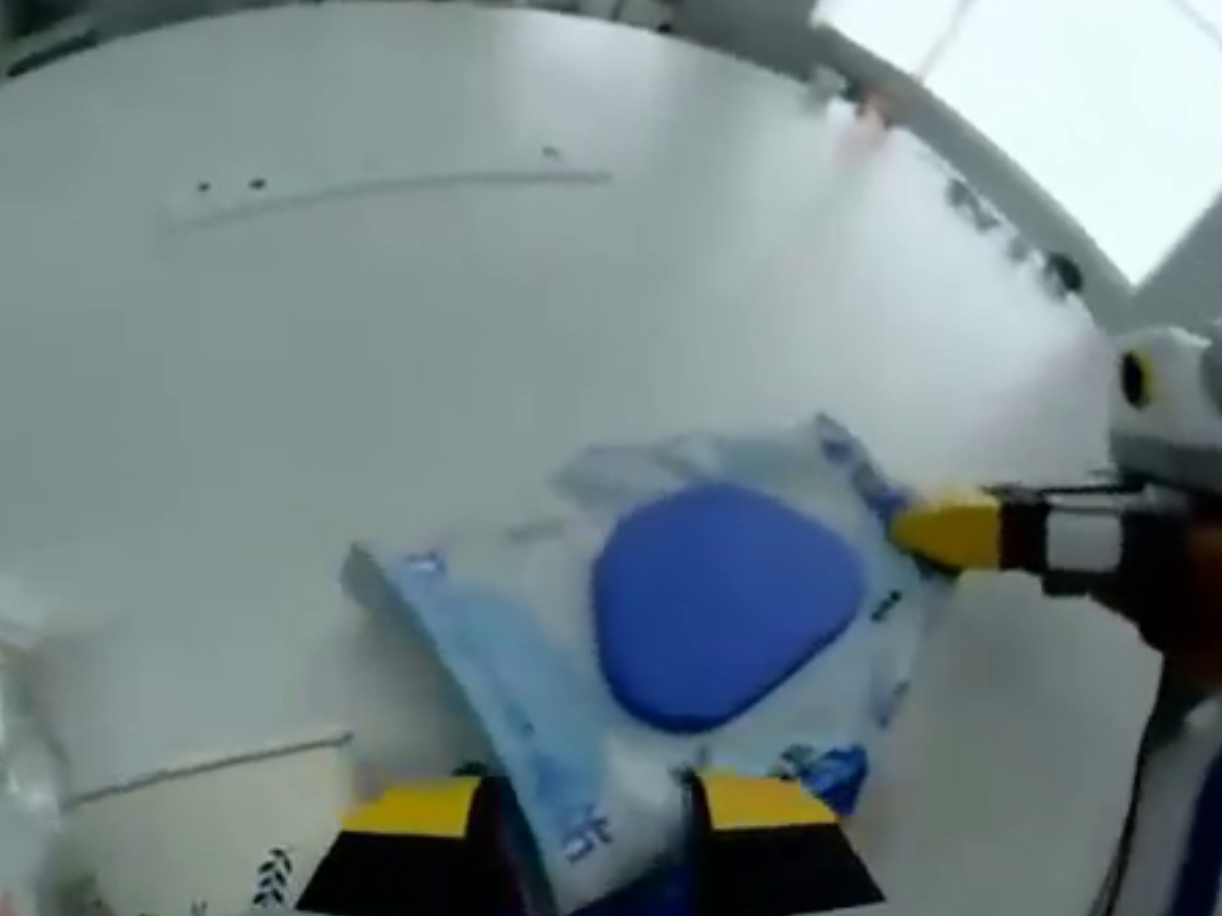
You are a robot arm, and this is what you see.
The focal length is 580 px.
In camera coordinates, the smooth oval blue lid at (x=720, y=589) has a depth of 17.0 centimeters.
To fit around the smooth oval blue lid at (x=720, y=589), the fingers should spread 7.0 centimeters.
